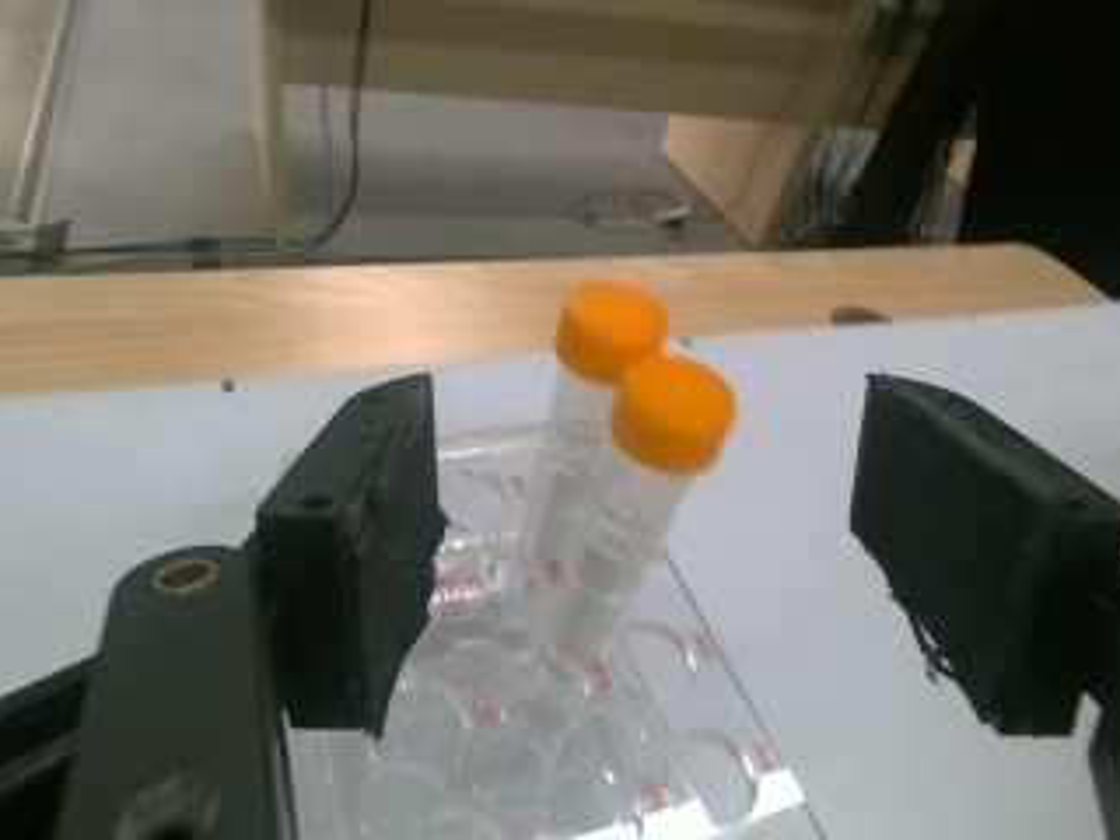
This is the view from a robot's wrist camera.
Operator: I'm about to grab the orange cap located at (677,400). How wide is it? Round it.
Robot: 2 cm
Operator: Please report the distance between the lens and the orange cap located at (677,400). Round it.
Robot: 13 cm
